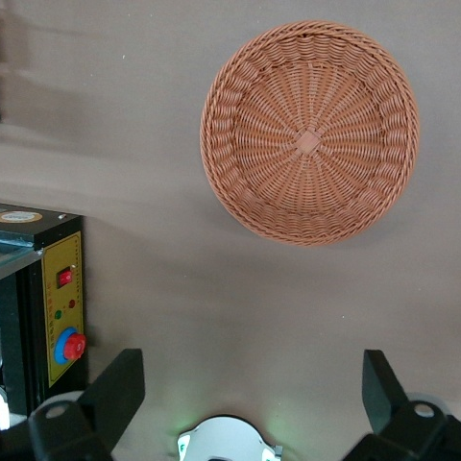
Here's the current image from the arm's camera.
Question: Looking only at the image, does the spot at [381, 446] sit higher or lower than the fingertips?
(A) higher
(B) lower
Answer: B

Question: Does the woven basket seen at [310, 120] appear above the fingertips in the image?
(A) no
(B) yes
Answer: B

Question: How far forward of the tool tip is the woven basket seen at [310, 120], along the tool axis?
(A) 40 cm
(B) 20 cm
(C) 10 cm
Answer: A

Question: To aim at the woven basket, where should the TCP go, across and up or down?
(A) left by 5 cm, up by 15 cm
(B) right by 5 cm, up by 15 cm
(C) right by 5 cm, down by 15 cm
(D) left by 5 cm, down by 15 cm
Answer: B

